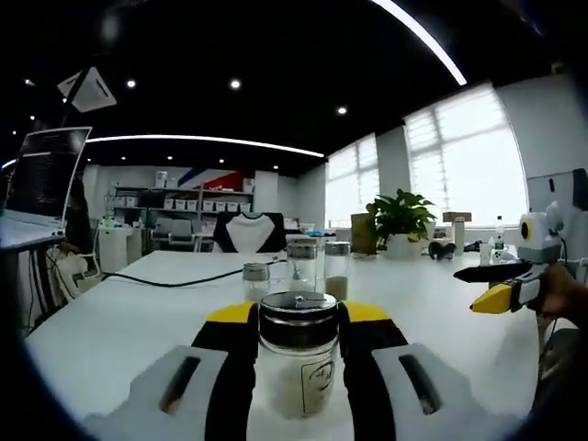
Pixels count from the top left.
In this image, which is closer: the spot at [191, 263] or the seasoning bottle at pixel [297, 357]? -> The seasoning bottle at pixel [297, 357]
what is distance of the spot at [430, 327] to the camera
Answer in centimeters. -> 21.4 centimeters
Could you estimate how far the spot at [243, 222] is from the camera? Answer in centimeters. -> 123.6 centimeters
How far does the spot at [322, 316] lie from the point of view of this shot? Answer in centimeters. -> 9.2 centimeters
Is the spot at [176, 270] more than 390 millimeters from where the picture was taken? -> Yes
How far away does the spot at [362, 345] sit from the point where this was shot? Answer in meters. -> 0.061 meters
